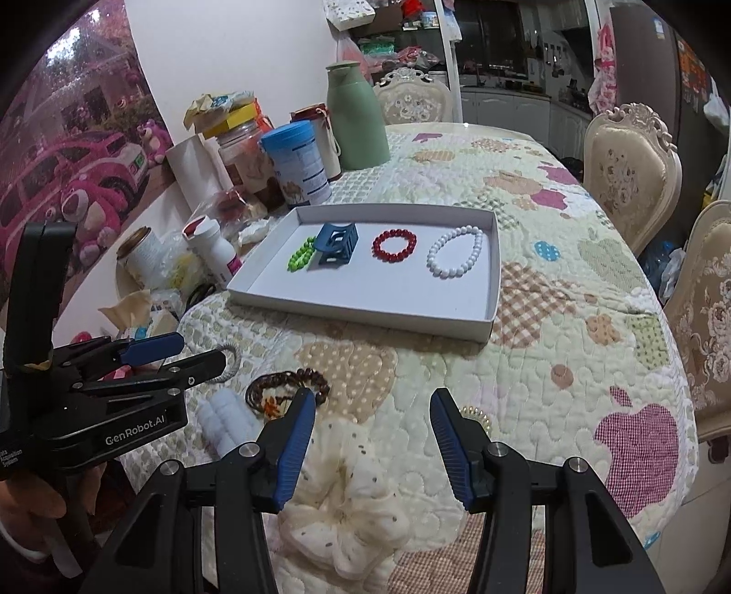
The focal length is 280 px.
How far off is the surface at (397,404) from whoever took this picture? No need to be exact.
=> Roughly 25 centimetres
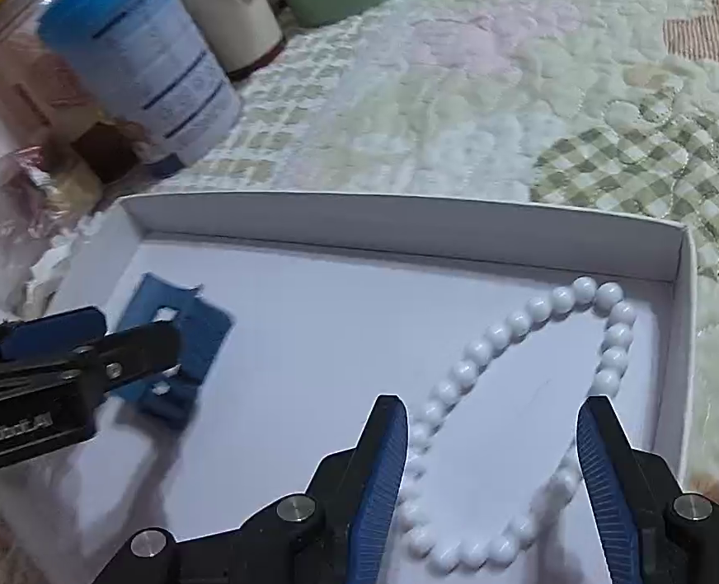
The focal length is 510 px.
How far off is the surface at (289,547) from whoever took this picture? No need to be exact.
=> Roughly 7 centimetres
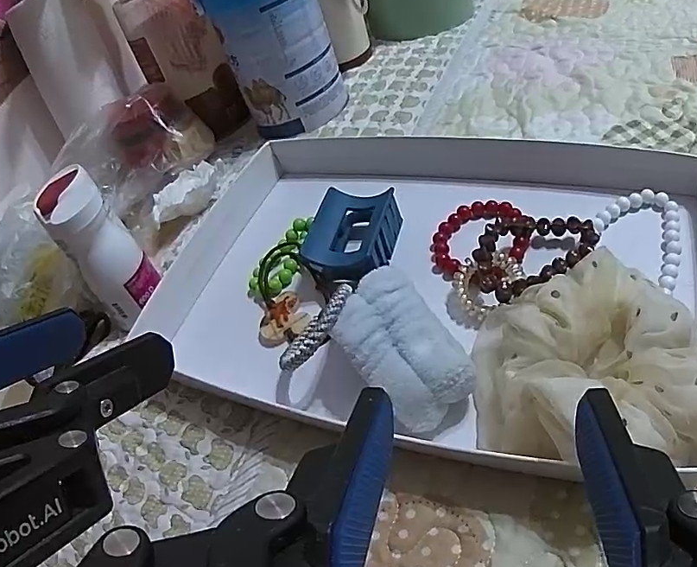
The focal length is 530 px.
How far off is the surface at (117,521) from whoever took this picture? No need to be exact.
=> Roughly 28 centimetres
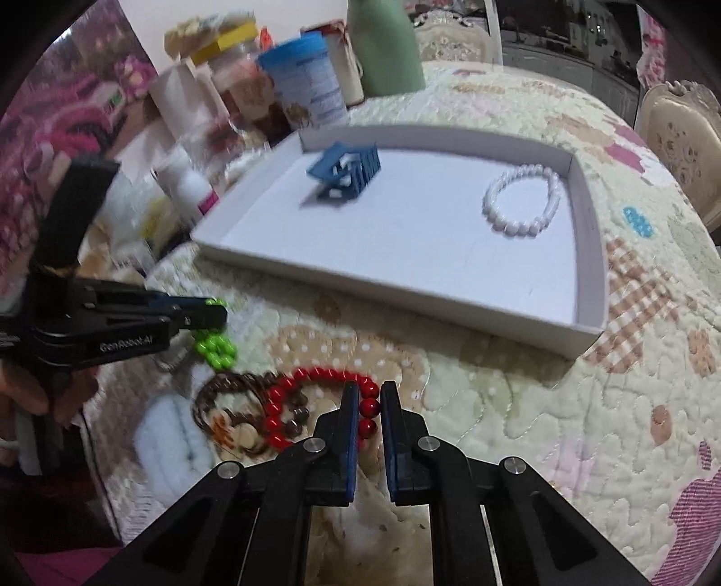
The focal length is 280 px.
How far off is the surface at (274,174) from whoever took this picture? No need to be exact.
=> Roughly 30 centimetres
